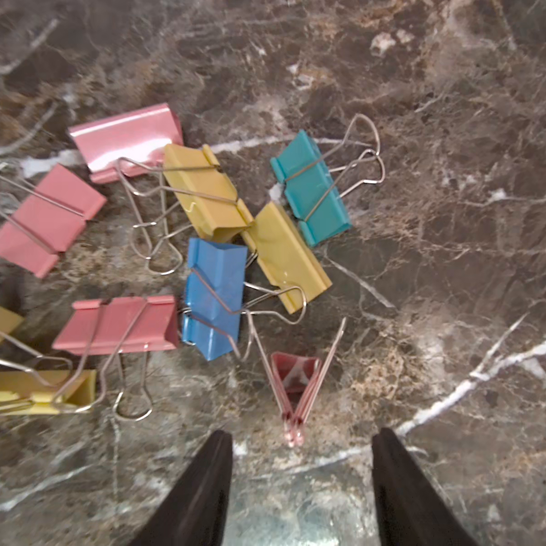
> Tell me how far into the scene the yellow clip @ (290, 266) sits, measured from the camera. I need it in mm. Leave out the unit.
158
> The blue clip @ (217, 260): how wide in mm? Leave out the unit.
29
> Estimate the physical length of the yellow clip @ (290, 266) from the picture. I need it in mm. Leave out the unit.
49
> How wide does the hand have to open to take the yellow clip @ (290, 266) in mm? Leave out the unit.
27
